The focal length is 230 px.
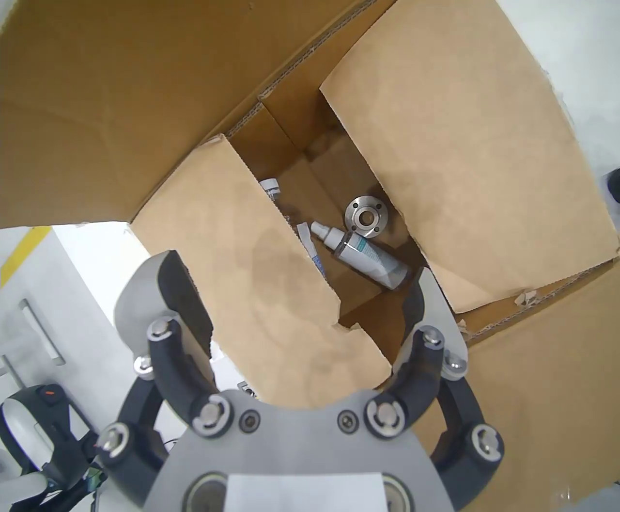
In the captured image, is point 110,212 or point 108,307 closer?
point 110,212

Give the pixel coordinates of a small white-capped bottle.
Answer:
(270, 186)

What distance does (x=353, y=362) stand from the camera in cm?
17.9

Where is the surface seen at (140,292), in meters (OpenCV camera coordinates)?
(-0.063, 0.013, 0.088)

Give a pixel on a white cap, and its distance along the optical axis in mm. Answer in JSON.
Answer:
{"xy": [321, 230], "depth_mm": 302}

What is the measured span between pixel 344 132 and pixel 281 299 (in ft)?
0.745

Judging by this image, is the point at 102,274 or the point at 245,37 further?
the point at 102,274

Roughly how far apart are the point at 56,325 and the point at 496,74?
218.3cm

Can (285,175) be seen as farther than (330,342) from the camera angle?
Yes

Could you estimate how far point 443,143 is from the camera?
0.575 feet

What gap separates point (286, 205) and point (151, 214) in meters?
0.162

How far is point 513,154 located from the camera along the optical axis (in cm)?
15.9

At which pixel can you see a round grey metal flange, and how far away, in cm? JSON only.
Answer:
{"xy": [366, 216], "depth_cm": 29.3}

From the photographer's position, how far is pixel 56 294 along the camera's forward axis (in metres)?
1.329

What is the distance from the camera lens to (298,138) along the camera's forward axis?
0.833ft

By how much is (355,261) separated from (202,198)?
7.84 inches

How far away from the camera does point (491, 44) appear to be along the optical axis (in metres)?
0.141

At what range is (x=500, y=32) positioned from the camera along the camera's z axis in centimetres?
13.6

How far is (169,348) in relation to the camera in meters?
0.075

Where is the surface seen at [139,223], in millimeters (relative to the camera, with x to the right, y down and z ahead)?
(-144, -31, 202)
